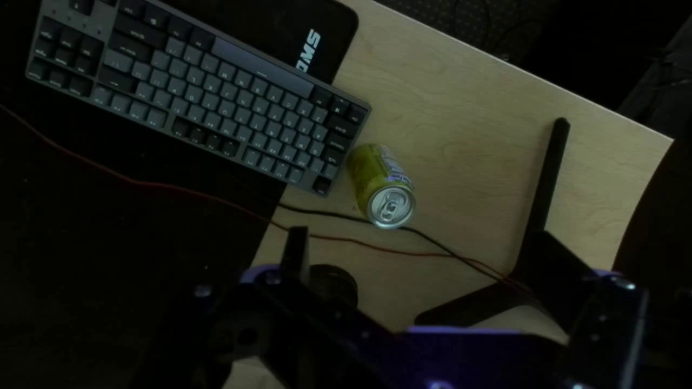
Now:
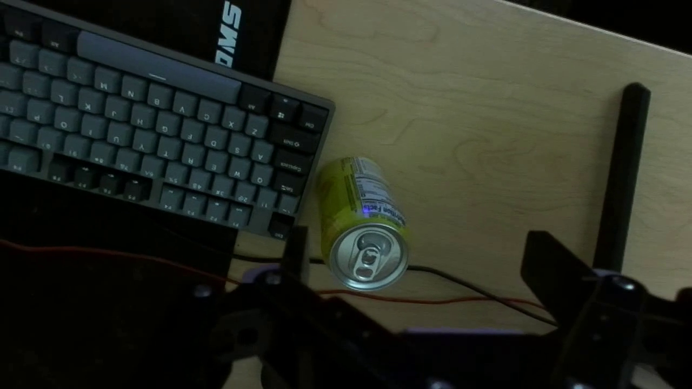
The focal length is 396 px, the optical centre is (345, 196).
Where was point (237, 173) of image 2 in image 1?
[301, 145]
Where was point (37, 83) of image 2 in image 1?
[180, 67]
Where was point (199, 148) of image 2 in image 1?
[278, 125]
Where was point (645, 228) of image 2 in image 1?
[559, 216]
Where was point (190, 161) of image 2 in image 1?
[271, 133]
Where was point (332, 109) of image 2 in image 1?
[369, 110]
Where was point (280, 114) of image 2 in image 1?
[336, 109]
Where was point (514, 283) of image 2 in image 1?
[471, 247]
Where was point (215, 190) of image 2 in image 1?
[284, 155]
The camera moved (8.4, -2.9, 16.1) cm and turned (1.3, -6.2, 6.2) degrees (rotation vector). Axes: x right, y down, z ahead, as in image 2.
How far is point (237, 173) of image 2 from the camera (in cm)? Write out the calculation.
In image 1: (301, 145)
Lens distortion: small
Without the rotation = (301, 145) rotated by (-1.3, 6.2, -6.2) degrees = (339, 157)
Shift in x = 339 - 237 = 102 px
Pixels from centre = 339 - 345 = -6 px
Depth = (focal length * move right - pixels from centre * move ahead) / shift = (396 * 8.4 - (-6) * 16.1) / 102 = (3326.4 - (-96.6)) / 102 = 3423 / 102 = 33.6 cm
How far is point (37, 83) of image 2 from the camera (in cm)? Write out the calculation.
In image 1: (180, 67)
Lens distortion: small
Without the rotation = (180, 67) rotated by (-1.3, 6.2, -6.2) degrees = (217, 97)
Shift in x = 217 - 37 = 180 px
Pixels from centre = 217 - 345 = -128 px
Depth = (focal length * move right - pixels from centre * move ahead) / shift = (396 * 8.4 - (-128) * 16.1) / 180 = (3326.4 - (-2060.8)) / 180 = 5387.2 / 180 = 29.9 cm
